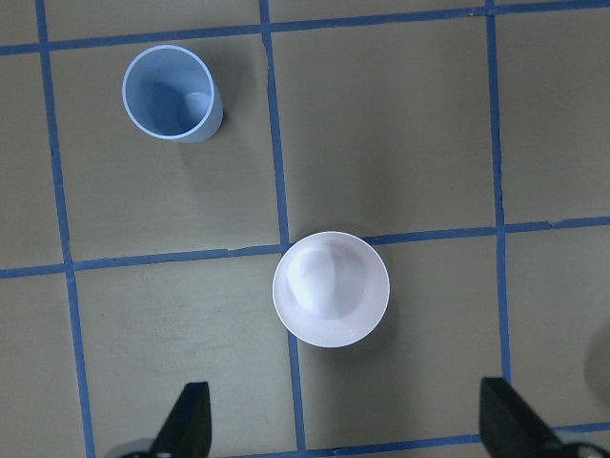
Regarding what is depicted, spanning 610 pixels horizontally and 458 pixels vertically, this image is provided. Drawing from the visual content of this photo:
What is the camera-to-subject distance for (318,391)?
502 mm

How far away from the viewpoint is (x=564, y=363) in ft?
1.651

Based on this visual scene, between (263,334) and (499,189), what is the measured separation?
1.015 ft

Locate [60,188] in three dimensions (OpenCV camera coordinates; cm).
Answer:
(-27.4, -4.4, 48.5)

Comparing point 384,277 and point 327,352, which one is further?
point 327,352

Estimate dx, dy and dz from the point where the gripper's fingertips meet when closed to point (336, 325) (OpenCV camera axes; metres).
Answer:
(0.019, 0.048, 0.322)

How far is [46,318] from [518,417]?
51.5 cm

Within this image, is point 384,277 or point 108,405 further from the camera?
point 108,405

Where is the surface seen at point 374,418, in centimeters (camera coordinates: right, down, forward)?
(7.4, 21.8, 50.5)

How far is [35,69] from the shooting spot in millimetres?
476

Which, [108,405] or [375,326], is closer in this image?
[375,326]

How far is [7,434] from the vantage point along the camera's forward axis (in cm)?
50.1

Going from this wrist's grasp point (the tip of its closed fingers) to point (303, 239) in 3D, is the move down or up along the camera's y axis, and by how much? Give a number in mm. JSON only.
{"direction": "up", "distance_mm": 46}

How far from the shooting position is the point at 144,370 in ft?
1.634

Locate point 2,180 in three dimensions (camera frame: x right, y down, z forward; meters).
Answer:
(-0.337, -0.052, 0.483)

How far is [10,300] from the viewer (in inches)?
19.33

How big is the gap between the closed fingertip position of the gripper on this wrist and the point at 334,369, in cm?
35.6

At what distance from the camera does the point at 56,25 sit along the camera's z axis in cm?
47.4

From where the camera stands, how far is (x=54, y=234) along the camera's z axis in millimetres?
487

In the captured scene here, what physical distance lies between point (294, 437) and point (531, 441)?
44.2 centimetres

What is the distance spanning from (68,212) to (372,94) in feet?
1.176

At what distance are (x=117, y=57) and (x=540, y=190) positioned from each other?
19.17 inches

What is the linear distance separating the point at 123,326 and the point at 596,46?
0.607 m

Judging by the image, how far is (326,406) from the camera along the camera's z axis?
50.3 cm

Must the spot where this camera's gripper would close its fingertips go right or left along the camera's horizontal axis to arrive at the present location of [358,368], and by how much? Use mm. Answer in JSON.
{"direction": "right", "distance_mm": 45}
